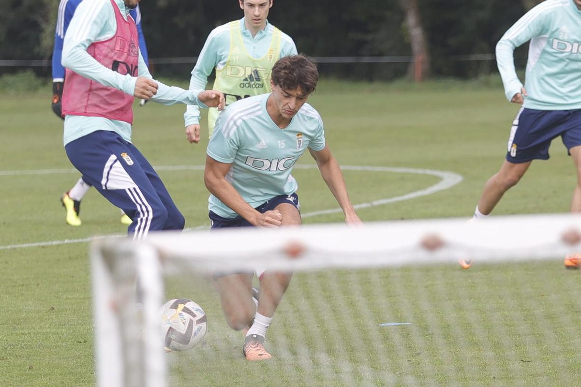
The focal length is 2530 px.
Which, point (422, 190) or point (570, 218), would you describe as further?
point (422, 190)

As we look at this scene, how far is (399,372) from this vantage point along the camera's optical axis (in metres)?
10.9

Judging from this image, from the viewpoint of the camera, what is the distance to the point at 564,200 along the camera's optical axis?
2339cm

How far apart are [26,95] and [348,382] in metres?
61.9

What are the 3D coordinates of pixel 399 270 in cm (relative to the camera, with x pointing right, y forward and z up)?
(57, 1327, -40)

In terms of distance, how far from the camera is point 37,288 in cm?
1568

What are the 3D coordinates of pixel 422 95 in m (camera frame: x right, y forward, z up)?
(3.37, 64.42, 2.50)

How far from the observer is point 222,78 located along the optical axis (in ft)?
58.7

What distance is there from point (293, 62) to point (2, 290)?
4.60 m

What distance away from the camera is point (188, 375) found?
35.5ft

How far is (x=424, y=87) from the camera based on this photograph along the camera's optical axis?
71480 mm

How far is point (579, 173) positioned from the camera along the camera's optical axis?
17194 millimetres

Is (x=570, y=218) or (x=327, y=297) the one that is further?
(x=327, y=297)

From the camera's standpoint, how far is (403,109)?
53896 millimetres

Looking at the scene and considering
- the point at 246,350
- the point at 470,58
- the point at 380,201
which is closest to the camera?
the point at 246,350

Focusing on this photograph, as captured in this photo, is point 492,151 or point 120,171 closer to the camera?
point 120,171

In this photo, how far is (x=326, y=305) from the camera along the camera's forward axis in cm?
1266

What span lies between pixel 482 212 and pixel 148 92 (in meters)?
5.98

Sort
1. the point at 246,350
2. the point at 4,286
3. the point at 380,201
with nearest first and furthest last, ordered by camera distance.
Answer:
the point at 246,350, the point at 4,286, the point at 380,201

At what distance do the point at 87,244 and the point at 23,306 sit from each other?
5050 millimetres

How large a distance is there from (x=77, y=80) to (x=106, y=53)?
0.21 metres

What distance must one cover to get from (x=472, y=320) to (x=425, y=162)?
61.5 feet

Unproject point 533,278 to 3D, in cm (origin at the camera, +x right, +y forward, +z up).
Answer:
(153, 1589, -54)
